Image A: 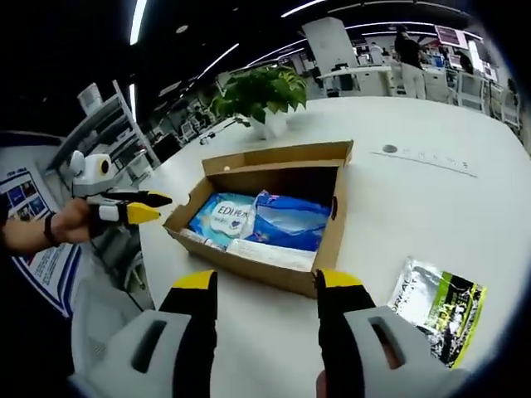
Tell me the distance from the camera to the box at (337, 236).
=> Maybe 20.4 cm.
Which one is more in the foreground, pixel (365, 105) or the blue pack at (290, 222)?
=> The blue pack at (290, 222) is nearer the lens.
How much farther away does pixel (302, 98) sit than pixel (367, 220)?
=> 30.1 cm.
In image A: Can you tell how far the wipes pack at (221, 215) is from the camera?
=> Somewhere near 33.8 cm.
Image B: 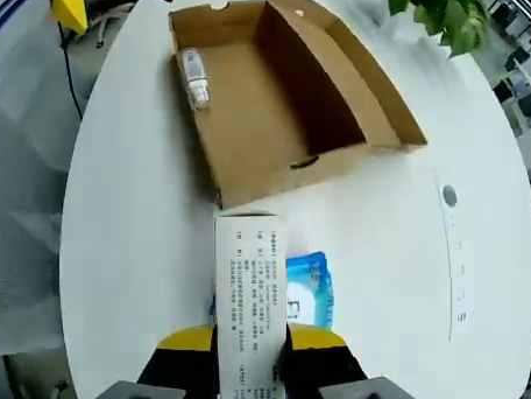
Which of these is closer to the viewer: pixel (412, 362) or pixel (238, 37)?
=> Should be pixel (412, 362).
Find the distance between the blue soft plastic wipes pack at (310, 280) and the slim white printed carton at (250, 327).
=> 15.7 cm
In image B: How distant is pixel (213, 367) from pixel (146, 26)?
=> Just about 55.9 cm.
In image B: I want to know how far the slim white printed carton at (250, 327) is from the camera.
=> Depth: 8.5 cm.
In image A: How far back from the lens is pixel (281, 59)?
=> Around 459.6 cm.
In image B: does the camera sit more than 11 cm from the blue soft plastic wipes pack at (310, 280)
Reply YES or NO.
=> YES
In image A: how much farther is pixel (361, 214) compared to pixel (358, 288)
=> Roughly 18.0 cm farther from the camera.
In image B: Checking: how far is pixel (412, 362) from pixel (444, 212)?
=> Straight line: 24.0 cm.
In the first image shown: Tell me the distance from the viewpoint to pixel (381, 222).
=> The camera is 22.3 cm from pixel (381, 222).
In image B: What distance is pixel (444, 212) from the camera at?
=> 32.9 cm.
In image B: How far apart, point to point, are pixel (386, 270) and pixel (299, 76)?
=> They're about 28.6 cm apart.
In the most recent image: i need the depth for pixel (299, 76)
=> About 31.0 cm.
